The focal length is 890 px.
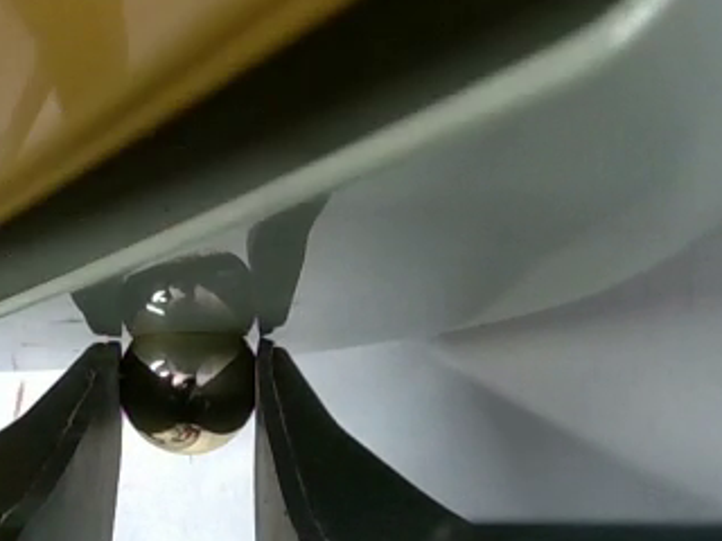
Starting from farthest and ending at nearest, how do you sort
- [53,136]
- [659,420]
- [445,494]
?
1. [445,494]
2. [659,420]
3. [53,136]

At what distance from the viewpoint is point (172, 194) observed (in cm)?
9.1

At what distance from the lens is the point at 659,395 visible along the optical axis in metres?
0.14

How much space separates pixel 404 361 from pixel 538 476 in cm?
3.9

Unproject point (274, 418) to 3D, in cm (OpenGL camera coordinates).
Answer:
(-1.1, -1.8, -10.9)

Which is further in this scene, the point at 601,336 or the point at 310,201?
the point at 601,336

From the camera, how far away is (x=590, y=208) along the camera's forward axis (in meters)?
0.09

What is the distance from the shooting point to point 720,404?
13.7cm

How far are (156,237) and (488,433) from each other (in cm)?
9.6

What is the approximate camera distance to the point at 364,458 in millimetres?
97

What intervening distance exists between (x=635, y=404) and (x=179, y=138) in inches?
3.58

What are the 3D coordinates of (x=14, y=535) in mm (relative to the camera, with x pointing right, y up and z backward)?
(-29, -22, -70)

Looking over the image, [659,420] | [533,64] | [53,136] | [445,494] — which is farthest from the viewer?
[445,494]

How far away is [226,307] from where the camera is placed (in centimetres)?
12.4

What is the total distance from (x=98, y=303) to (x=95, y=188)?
24 mm

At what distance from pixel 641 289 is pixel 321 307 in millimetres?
55

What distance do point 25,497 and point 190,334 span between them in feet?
0.19

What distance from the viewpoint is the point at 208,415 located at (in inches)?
5.35

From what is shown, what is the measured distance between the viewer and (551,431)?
15.9 centimetres

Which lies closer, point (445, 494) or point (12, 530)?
point (12, 530)

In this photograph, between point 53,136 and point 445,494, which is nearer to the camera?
point 53,136

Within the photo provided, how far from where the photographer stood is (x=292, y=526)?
2.98 inches

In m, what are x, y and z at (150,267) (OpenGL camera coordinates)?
(-0.025, 0.000, -0.103)
